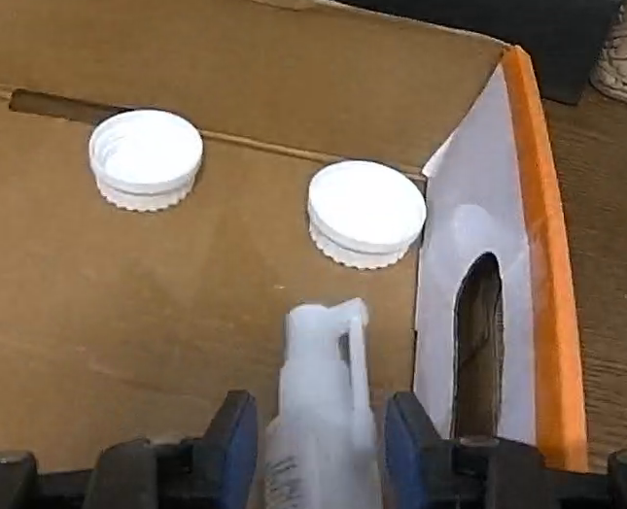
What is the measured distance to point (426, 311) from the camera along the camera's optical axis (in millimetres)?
234

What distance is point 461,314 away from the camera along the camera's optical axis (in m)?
0.21

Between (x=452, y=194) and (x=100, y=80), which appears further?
(x=100, y=80)

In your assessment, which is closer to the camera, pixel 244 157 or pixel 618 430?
pixel 618 430

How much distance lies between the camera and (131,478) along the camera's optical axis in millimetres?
85

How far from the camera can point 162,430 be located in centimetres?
20.0

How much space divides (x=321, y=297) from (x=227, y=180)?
63 mm

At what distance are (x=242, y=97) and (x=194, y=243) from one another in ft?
0.21

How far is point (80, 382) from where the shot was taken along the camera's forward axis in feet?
0.67

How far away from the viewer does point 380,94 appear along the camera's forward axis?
26.4cm

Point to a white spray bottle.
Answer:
(322, 470)

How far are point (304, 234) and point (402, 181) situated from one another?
0.04 meters

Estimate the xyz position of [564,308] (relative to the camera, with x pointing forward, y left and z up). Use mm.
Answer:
(158, -57, -12)

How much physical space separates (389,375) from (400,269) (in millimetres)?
45

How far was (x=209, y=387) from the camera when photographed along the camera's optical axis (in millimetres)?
212

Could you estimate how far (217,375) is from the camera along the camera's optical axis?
0.21 meters

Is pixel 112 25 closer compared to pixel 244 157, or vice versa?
pixel 112 25

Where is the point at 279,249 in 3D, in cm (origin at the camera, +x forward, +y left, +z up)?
(25.4, 1.2, 0.2)
